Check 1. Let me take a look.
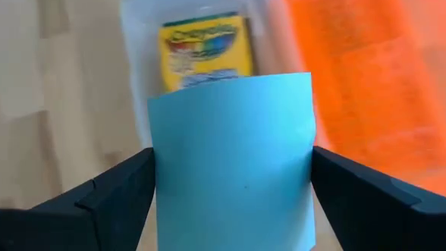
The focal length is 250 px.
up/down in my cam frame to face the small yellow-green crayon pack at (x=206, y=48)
up

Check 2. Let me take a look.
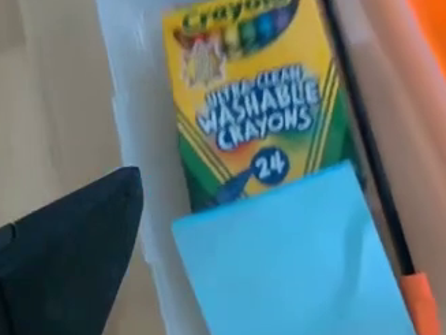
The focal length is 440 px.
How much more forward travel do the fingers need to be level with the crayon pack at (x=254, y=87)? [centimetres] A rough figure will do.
8

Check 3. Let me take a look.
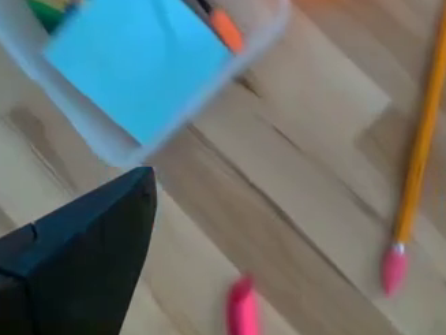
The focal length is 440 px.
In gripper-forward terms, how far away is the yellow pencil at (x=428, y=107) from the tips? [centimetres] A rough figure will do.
13

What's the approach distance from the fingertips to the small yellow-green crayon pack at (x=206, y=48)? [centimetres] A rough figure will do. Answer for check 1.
11

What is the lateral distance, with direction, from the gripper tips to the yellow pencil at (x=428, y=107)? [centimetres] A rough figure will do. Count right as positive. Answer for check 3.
8

